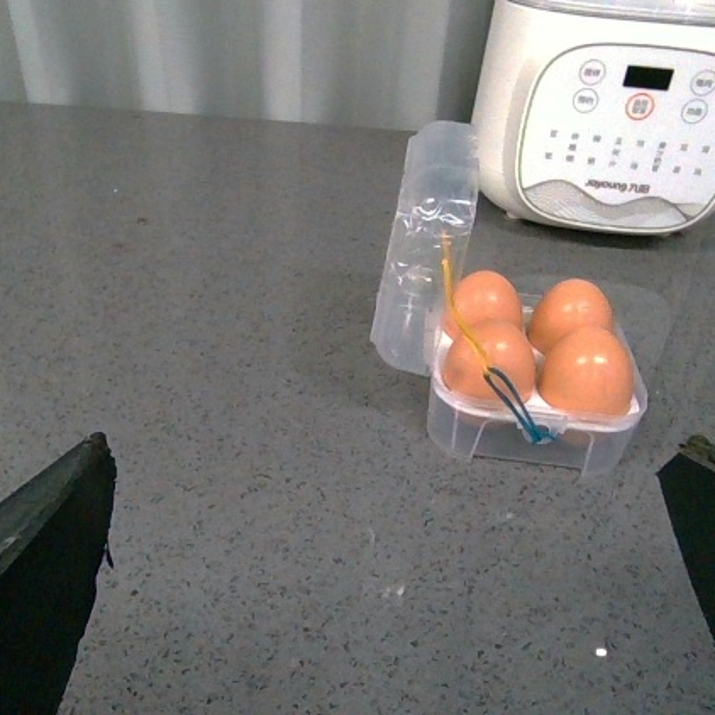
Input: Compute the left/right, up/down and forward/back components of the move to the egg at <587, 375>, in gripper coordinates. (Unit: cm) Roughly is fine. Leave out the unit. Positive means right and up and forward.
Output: 11, -11, 17
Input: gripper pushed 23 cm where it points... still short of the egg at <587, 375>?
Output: Nope
